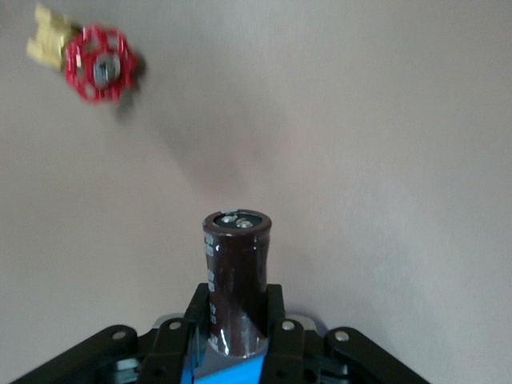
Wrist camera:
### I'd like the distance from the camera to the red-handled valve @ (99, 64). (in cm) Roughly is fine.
Estimated at 20 centimeters.

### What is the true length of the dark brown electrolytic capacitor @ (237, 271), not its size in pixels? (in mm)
Around 68 millimeters long.

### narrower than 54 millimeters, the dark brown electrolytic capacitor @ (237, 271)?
Yes.

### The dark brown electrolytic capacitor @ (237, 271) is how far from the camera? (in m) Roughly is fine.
It's 0.12 meters away.

